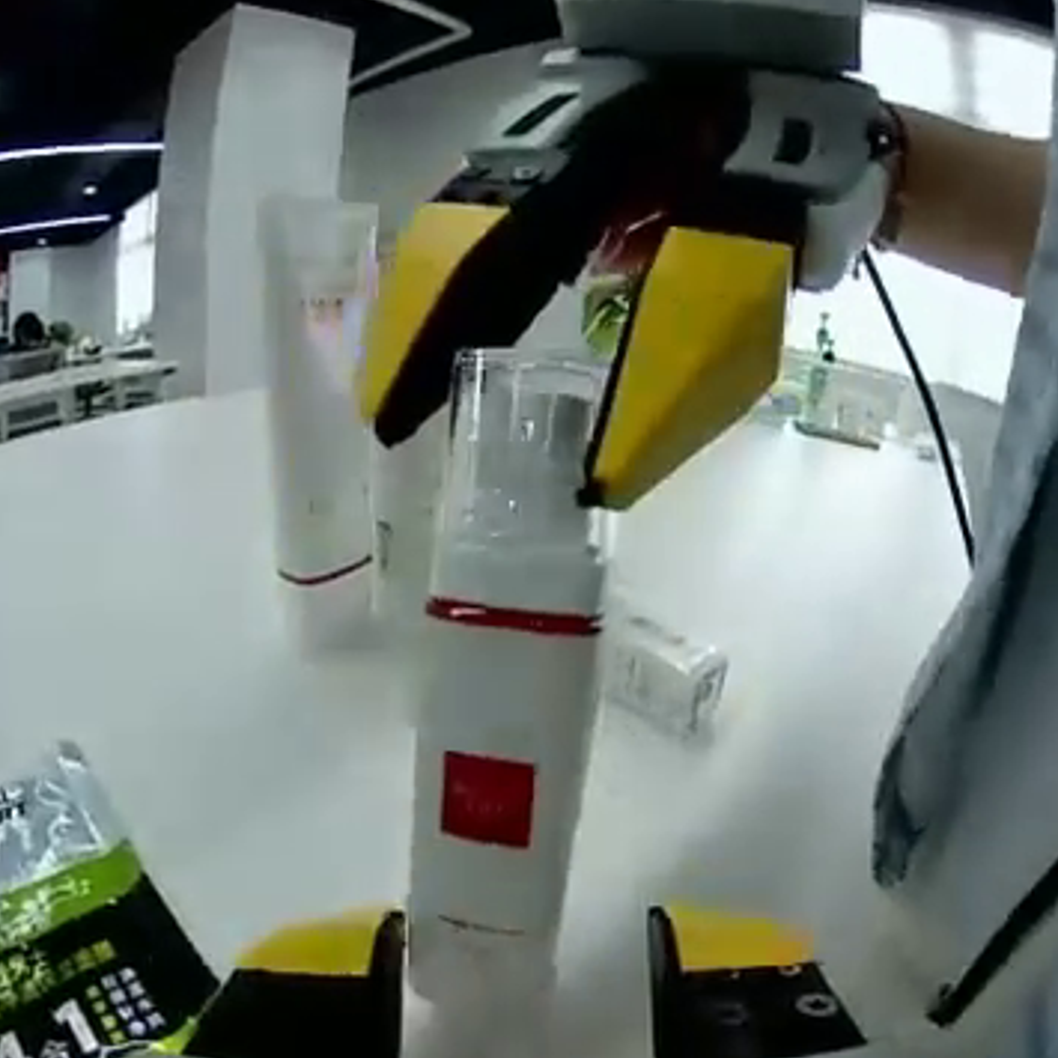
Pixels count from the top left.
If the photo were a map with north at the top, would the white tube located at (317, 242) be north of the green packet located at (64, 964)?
Yes
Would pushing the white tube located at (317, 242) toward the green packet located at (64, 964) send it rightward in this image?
No
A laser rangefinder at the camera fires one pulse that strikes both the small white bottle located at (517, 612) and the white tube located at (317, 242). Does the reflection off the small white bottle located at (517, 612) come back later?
No
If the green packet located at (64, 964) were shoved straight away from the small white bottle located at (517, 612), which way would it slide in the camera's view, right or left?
Left
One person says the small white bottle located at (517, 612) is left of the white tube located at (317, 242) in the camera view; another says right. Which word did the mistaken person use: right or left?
Left
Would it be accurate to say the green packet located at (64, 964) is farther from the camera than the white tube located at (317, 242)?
No
